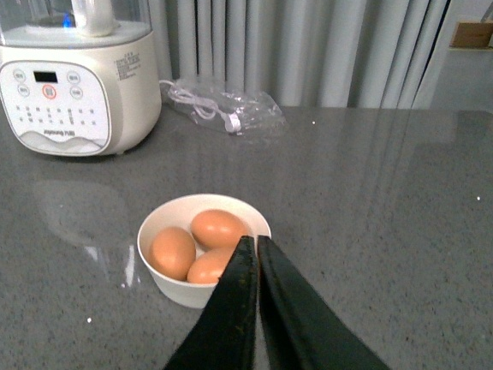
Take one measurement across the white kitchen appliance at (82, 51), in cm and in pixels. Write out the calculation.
True span ≈ 20.2 cm
Opposite edges: (0, 62), (152, 42)
Apparent span = sqrt((152 - 0)^2 + (62 - 42)^2) = 153 px
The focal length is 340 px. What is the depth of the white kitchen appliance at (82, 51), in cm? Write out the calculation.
Distance = focal length * true span / apparent span = 340 * 20.2 / 153 = 44.9 cm
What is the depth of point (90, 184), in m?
0.45
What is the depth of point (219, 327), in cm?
6.4
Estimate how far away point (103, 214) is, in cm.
39.7
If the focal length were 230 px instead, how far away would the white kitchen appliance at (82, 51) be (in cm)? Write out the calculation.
Distance = focal length * true span / apparent span = 230 * 20.2 / 153 = 30.4 cm
